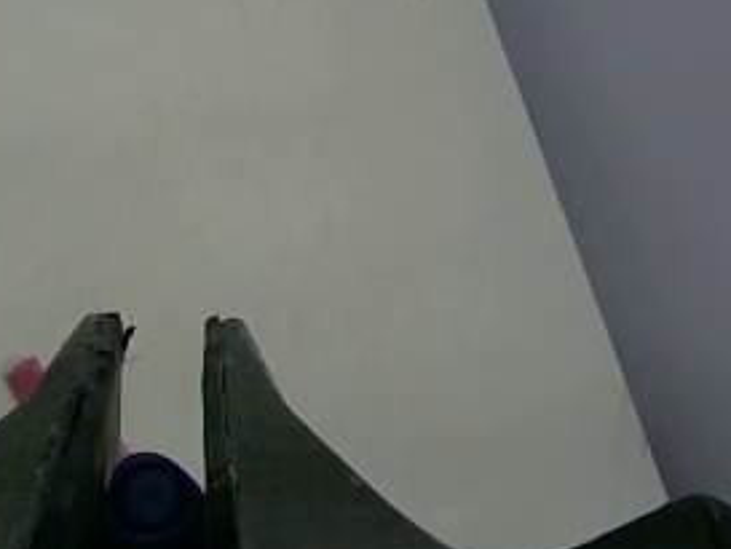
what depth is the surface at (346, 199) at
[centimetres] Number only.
54.8
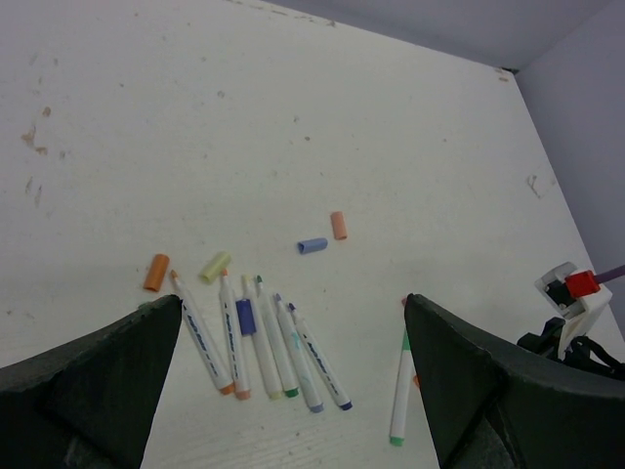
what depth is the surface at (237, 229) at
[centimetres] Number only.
36.9
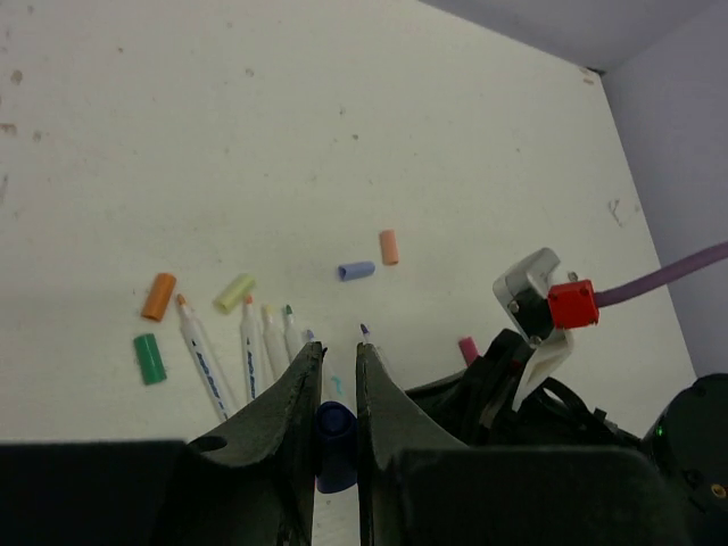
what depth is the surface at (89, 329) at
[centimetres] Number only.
26.6
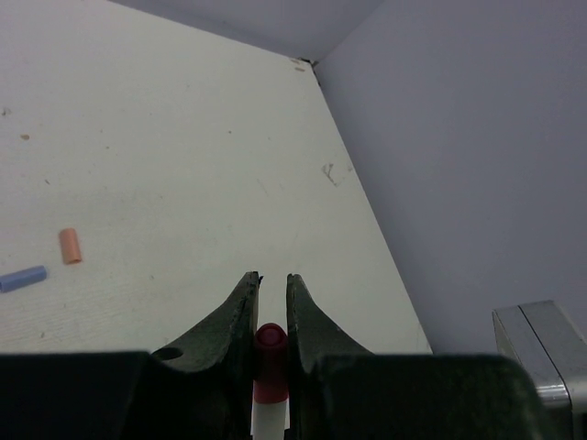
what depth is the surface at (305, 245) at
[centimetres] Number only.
53.4
